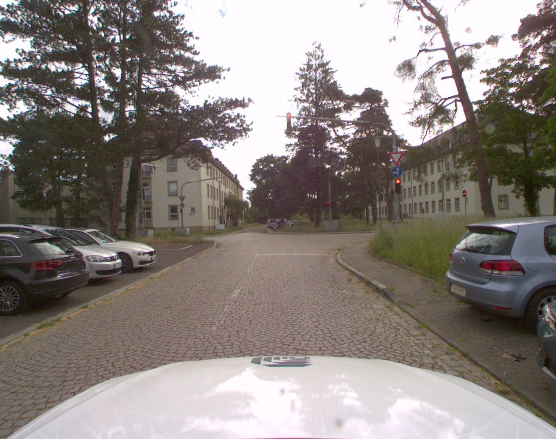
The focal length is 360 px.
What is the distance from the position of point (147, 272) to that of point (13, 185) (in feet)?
182

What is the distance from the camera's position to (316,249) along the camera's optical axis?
18469 mm

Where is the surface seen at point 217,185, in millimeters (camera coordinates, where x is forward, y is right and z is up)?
(67176, -11219, 6141)

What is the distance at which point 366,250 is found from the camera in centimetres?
1613

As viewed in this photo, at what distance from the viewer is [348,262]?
1237 centimetres

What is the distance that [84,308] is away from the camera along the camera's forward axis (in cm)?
722

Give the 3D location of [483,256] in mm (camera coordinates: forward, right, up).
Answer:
(4927, 2785, -491)

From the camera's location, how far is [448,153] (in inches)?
820

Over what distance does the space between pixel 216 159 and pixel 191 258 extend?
193 ft

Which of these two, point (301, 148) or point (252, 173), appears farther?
point (252, 173)

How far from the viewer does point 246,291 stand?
787cm

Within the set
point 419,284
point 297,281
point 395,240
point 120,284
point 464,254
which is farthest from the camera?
point 395,240

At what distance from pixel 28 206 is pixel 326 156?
36757 mm

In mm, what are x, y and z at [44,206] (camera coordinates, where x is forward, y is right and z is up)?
(43480, -28200, 1578)

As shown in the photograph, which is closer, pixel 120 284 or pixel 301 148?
pixel 120 284

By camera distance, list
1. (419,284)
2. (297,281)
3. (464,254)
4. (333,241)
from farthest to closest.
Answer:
(333,241) → (297,281) → (419,284) → (464,254)

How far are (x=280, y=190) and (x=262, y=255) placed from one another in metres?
43.9

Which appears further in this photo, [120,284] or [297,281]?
[120,284]

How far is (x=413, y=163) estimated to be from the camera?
2213cm

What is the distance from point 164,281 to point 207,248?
38.8ft

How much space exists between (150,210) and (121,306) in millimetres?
48419

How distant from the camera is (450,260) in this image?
576cm

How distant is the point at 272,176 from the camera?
60481mm
